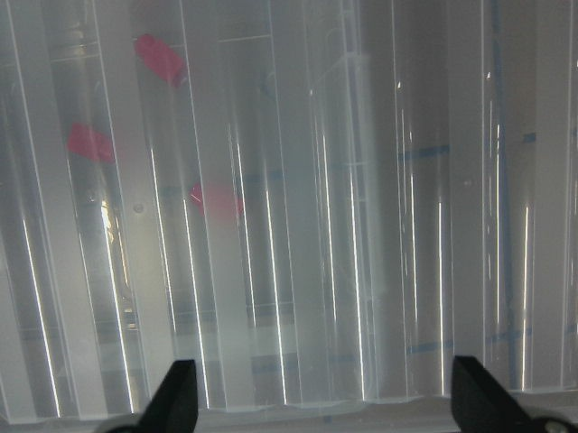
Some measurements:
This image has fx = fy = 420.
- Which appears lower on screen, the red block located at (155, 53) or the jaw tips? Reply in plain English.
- In the image, the jaw tips appear lower than the red block located at (155, 53).
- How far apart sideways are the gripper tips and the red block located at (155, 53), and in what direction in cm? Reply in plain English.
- Taken left-right from the claw, the red block located at (155, 53) is located 16.0cm to the left.
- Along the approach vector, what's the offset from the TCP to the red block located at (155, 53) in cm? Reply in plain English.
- In the gripper's forward direction, the gap from the tips to the red block located at (155, 53) measures 32.0cm.
